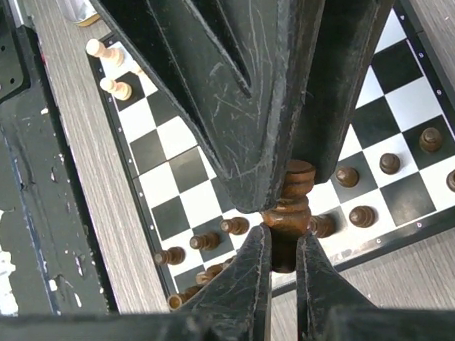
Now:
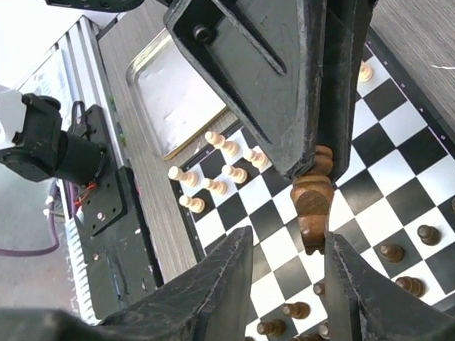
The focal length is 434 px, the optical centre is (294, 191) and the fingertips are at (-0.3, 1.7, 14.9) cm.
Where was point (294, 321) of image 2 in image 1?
[231, 236]
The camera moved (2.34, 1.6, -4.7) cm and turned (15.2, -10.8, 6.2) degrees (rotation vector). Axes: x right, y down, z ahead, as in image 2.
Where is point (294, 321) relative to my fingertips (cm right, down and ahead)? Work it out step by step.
In image 1: (231, 236)
Lens distortion: small
Corrected for the turn = (231, 236) rotated by (-15.2, 10.8, -6.2) degrees = (324, 360)
Parallax in y = 360 - 321 = 39 px
Pixels from centre = 360 - 191 = 169 px
Depth = (focal length · move down - pixels from centre · move ahead) / parallax = (434 · 1.6 - 169 · (-4.7)) / 39 = (694.4 - (-794.3)) / 39 = 1488.7 / 39 = 38.2 cm
Right of the camera = (x - centre x) · depth / focal length = (294 - 294) · 38.2 / 434 = 0.0 cm
Down from the camera = (y - centre y) · depth / focal length = (321 - 191) · 38.2 / 434 = 11.4 cm
Offset = (right, down, depth) - fingertips = (0.0, 11.4, 38.2) - (-0.3, 1.7, 14.9) = (0.3, 9.7, 23.3) cm
Is that point where the fingertips would close? no
